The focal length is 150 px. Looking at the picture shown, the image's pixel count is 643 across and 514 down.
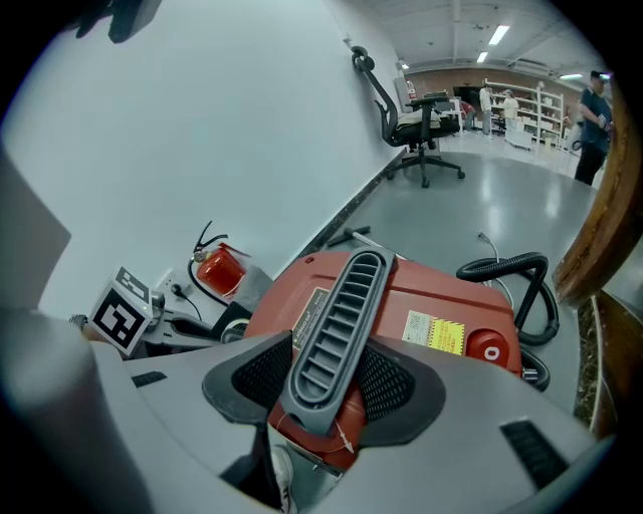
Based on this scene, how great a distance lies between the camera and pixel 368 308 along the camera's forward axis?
9.5 centimetres

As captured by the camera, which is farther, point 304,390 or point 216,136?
point 216,136

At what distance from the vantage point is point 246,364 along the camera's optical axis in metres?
0.060

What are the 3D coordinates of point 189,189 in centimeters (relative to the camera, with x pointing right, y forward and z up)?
(-42.6, 36.9, 22.2)

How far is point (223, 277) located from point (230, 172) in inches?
14.54

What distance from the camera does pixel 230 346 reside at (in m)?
0.071

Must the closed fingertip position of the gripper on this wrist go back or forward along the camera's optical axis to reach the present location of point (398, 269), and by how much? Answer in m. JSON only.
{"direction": "forward", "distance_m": 0.026}

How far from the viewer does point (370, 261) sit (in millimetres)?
116

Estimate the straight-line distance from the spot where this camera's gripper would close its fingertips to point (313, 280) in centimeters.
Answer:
5.9

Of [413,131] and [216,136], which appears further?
[413,131]

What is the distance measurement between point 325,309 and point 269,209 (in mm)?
603

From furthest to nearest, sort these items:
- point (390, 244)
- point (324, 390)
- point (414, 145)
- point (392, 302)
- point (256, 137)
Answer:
point (414, 145)
point (390, 244)
point (256, 137)
point (392, 302)
point (324, 390)

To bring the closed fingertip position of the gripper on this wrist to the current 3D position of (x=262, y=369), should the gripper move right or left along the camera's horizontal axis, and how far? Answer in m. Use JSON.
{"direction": "left", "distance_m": 0.026}

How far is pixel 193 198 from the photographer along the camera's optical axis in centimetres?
38.7

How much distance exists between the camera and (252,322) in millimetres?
147

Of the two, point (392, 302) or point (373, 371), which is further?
point (392, 302)

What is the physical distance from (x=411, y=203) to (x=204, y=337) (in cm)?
117.3

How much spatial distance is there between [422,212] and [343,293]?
3.187ft

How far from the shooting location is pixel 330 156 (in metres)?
0.763

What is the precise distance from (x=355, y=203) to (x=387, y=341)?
106.1 cm

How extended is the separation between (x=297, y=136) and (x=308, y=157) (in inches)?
4.52

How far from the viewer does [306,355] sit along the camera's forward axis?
85 millimetres

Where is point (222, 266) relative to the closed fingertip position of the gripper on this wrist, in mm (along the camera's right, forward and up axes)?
(-293, 302, 29)

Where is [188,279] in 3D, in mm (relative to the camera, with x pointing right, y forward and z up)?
(-463, 422, -73)

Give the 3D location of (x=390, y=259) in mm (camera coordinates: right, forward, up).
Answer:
(52, 111, -1)

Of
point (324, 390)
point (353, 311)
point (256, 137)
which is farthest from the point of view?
point (256, 137)

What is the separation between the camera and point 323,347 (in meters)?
0.086
